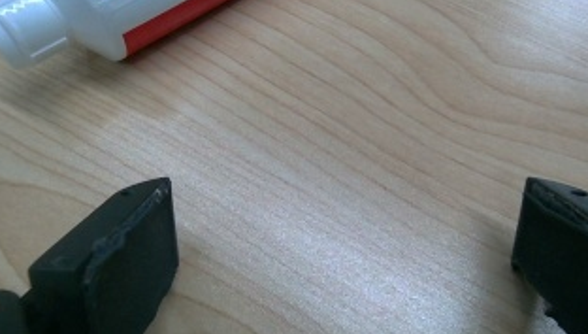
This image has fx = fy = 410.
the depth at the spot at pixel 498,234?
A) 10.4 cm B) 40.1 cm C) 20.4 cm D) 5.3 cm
A
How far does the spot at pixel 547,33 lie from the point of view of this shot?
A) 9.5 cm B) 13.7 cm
B
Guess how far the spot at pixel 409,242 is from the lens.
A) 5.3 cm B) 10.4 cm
B
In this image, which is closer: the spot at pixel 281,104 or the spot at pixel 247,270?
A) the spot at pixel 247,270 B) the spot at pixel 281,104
A
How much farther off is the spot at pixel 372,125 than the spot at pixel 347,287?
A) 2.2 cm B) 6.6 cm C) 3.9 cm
A
